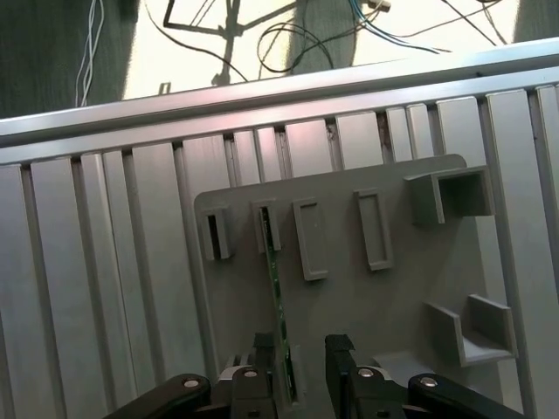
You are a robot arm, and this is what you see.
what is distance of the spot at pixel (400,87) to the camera 26.9cm
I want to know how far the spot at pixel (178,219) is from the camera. 26.5cm
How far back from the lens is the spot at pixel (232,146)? 27.2cm
